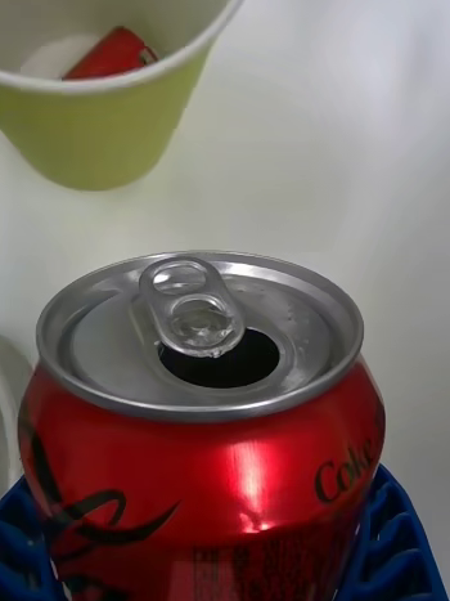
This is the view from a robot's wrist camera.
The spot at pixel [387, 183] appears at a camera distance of 54cm.
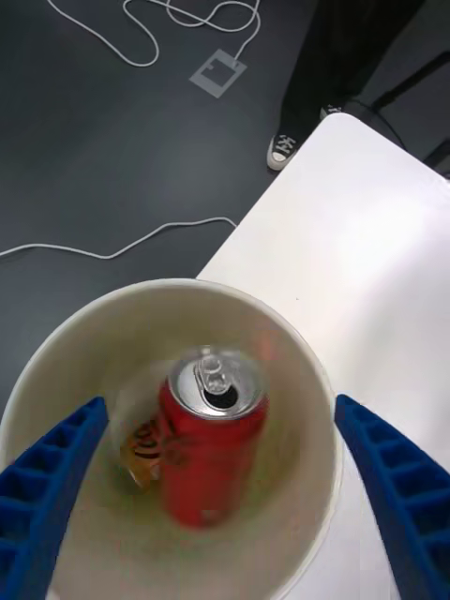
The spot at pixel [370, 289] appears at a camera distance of 54cm.
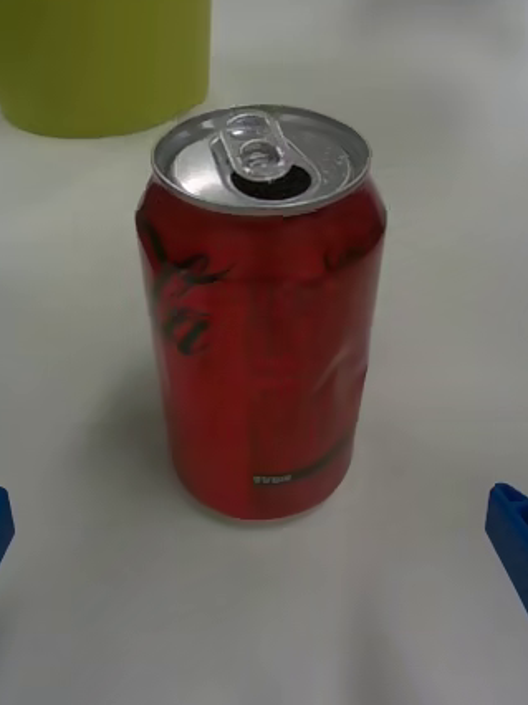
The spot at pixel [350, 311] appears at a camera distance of 17cm.
